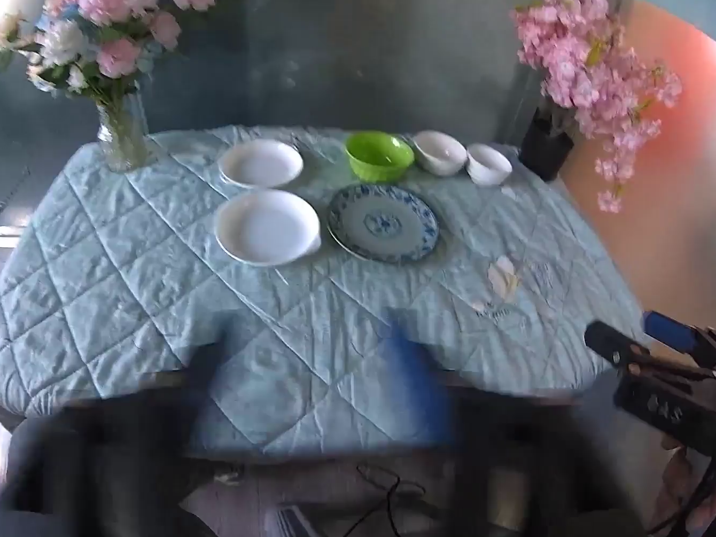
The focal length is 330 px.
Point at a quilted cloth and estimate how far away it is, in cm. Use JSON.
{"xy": [117, 277], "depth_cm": 45.2}
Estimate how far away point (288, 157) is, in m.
0.64
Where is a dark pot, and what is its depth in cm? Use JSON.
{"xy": [542, 152], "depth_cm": 60.2}
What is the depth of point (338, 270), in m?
0.45
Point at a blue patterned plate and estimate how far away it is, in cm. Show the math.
Position in the image: (379, 222)
Endpoints: (328, 212), (438, 233)
Apparent size = √((438 - 328)² + (233 - 212)²) = 112 px
Real size ≈ 17.4 cm
Depth = focal length × real size / apparent size = 330 × 17.4 / 112 = 51.3 cm
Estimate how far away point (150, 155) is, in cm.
64.6
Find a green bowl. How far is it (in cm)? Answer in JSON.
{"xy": [390, 152], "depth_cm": 62.5}
